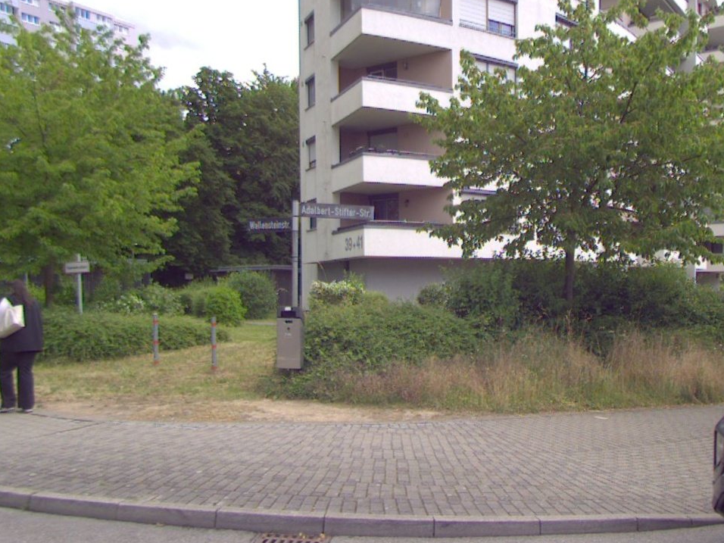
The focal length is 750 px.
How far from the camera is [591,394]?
35.1 feet

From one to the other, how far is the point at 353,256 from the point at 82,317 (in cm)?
1787

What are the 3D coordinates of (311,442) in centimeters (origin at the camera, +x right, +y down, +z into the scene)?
(-50, 166, 746)

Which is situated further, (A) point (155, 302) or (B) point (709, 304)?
(A) point (155, 302)

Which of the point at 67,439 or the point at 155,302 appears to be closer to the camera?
the point at 67,439

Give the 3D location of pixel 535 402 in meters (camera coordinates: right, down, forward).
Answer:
(2.39, 1.72, 10.01)

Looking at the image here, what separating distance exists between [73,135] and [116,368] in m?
5.66

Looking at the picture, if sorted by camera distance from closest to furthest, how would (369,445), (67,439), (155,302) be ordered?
(369,445), (67,439), (155,302)

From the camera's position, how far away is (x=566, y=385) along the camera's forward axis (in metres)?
10.8

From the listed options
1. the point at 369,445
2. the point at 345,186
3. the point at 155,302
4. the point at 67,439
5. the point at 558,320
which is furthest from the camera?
the point at 345,186

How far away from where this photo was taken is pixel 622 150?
1150 cm

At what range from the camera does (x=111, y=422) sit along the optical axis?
873 centimetres

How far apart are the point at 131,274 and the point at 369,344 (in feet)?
29.2

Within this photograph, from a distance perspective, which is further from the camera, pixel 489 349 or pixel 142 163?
pixel 142 163

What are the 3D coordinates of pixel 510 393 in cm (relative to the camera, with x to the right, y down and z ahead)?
(208, 163, 1017)

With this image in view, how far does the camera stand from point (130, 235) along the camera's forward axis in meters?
16.0

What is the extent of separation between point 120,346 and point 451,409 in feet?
25.9

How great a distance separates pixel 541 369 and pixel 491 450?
4.07 m

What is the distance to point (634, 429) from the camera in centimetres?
875

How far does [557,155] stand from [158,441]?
23.0 ft

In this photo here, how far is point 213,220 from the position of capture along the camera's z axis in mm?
55553

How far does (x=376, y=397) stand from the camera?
32.5 ft

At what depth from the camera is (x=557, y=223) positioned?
1238 cm
